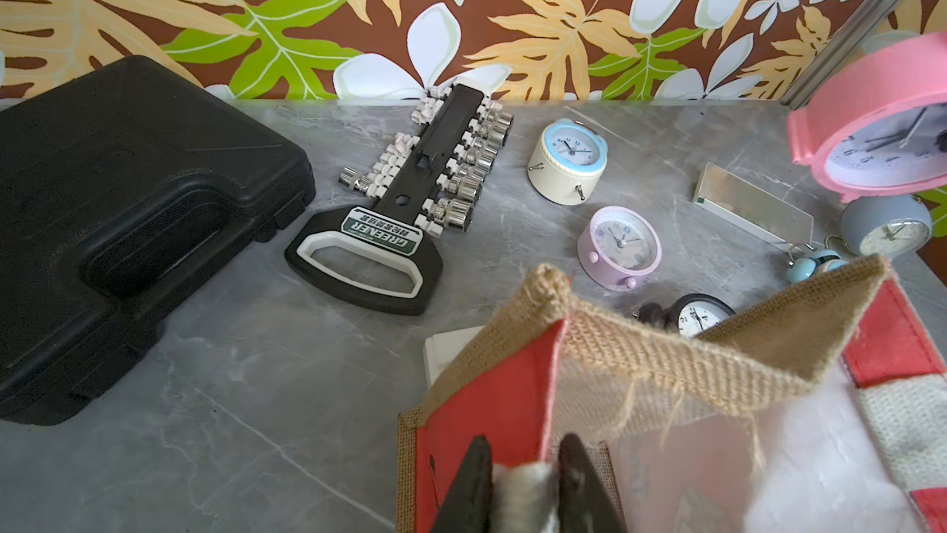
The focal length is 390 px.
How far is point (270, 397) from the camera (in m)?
0.285
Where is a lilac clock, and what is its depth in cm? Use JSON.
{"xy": [619, 241], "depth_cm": 42.2}
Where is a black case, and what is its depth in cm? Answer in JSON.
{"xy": [133, 179], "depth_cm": 27.8}
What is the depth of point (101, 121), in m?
0.296
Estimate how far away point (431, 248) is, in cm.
36.7
